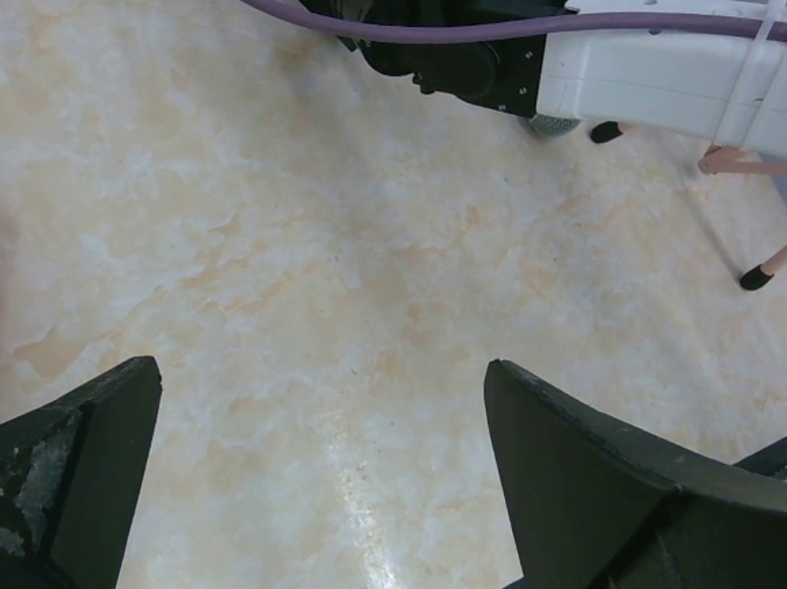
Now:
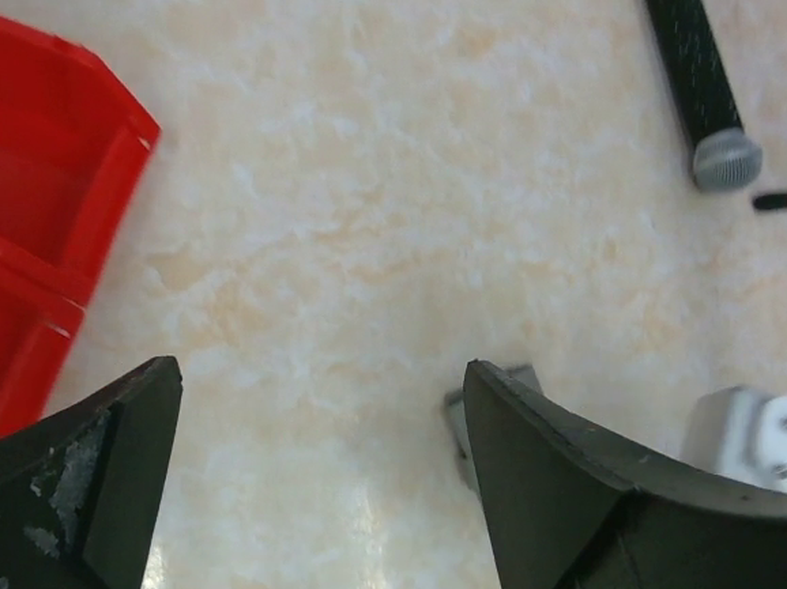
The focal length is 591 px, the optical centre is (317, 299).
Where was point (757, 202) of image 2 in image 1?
[594, 133]
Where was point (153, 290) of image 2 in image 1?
[29, 383]
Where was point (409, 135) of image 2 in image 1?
[252, 159]
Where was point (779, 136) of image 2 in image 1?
hidden
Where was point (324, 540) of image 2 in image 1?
[270, 576]
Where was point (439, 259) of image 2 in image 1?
[311, 270]
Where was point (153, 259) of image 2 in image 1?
[21, 352]
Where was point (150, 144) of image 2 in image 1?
out of view
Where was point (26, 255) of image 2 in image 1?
out of view
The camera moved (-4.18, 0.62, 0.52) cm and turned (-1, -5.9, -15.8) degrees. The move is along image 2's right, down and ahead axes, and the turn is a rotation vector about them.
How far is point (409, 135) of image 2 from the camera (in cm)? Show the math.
In image 1: (252, 159)
Lens distortion: small
Without the rotation = (252, 159) rotated by (1, 5.9, 15.8) degrees = (354, 144)
Shift in x = 354 - 409 = -55 px
Pixels from centre = 354 - 317 = 37 px
Depth = (focal length * move right - pixels from centre * move ahead) / shift = (591 * (-4.18) - 37 * 0.52) / (-55) = (-2470.38 - 19.24) / (-55) = -2489.62 / (-55) = 45.3 cm
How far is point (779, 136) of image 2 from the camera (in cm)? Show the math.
In image 1: hidden, so can't triangulate
Depth by eye: about 58.1 cm
